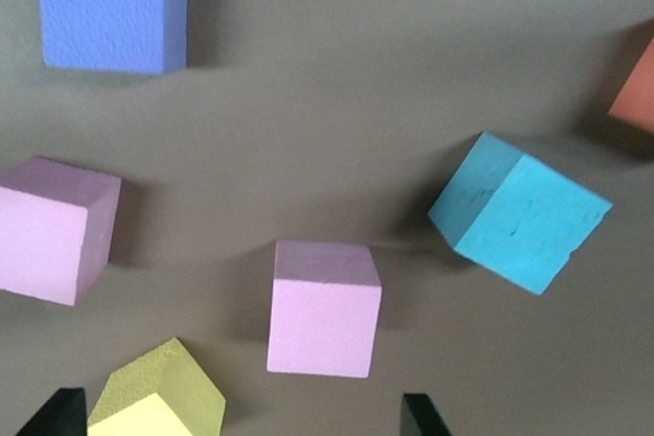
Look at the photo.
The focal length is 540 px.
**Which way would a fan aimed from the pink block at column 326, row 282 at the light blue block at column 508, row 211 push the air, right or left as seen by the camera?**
right

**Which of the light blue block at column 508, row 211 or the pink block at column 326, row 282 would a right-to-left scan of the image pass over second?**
the pink block

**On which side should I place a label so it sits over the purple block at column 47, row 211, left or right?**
left

